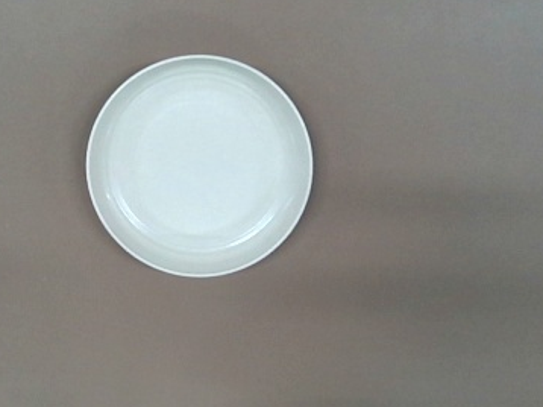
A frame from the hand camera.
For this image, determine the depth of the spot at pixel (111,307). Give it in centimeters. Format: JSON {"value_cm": 56.5}
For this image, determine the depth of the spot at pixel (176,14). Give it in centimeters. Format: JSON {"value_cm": 49.9}
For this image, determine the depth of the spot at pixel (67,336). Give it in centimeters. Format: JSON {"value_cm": 56.8}
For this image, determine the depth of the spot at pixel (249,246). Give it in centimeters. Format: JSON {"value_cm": 54.8}
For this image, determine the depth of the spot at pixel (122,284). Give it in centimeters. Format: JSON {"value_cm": 55.9}
